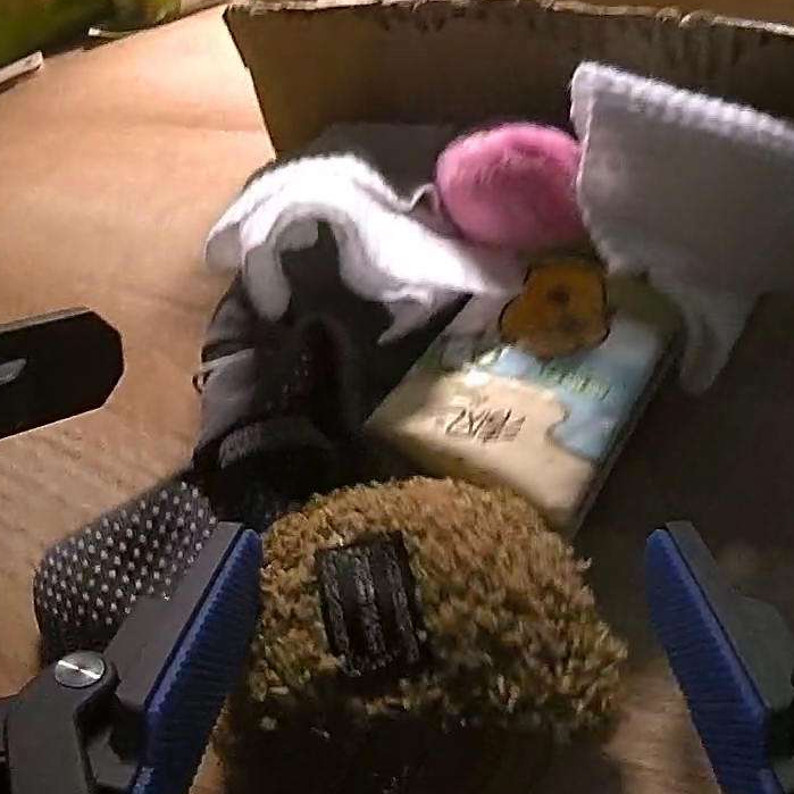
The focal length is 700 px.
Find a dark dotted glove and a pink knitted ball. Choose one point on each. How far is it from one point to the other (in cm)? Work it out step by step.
Dark dotted glove: pixel (124, 559), depth ≈ 13.4 cm
Pink knitted ball: pixel (510, 184), depth ≈ 15.3 cm
Offset across the image ≈ 11.7 cm
Depth offset = 15.3 - 13.4 = 1.9 cm
Distance = √(offset across the image² + depth offset²) = √(11.7² + 1.9²) = 11.9 cm
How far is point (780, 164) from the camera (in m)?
0.145
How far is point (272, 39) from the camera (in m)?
0.208
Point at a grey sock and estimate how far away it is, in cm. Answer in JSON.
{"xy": [737, 184], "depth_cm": 14.3}
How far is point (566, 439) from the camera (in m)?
0.131
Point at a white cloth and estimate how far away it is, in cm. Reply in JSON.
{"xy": [340, 230], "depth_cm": 14.3}
